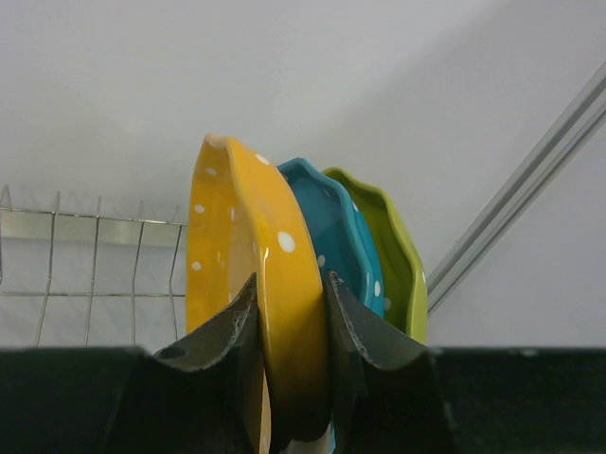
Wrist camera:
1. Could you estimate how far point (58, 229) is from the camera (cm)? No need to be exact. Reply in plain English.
Point (58, 229) has a depth from the camera of 29 centimeters.
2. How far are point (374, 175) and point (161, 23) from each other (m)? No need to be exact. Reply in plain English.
Measured point to point, point (374, 175) and point (161, 23) are 0.23 meters apart.
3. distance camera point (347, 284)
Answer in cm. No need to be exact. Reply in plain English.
Point (347, 284) sits 18 centimeters from the camera.
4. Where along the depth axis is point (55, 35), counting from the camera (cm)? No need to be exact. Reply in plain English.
The camera sees point (55, 35) at a depth of 22 centimeters.
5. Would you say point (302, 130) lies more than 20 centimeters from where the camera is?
yes
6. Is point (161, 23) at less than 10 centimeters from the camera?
no
